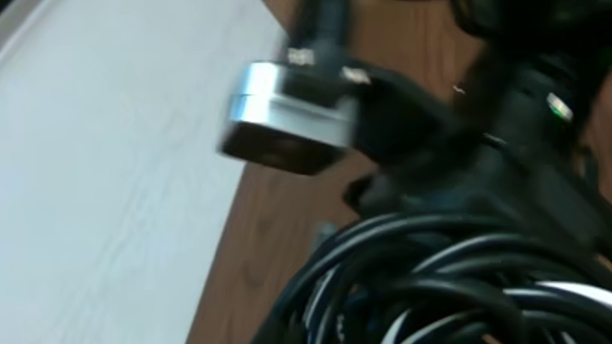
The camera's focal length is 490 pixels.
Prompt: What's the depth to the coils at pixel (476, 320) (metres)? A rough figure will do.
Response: 0.12

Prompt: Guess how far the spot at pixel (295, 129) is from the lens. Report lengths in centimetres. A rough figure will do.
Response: 16

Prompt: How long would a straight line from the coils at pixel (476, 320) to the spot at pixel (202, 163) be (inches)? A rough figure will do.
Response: 25

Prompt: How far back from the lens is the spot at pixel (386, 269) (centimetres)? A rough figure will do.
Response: 11

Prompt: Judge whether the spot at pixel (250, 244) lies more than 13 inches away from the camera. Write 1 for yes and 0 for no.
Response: 1

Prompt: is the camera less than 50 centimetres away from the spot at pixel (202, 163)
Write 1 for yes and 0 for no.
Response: 0

